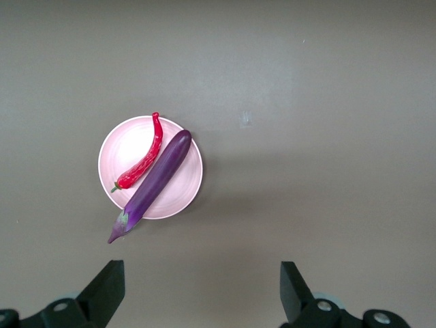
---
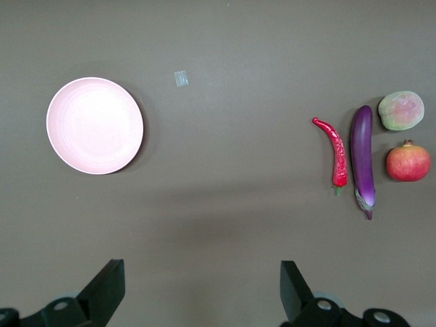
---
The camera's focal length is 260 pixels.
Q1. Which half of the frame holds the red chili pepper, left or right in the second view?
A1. Right.

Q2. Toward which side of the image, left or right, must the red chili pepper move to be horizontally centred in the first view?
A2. Right.

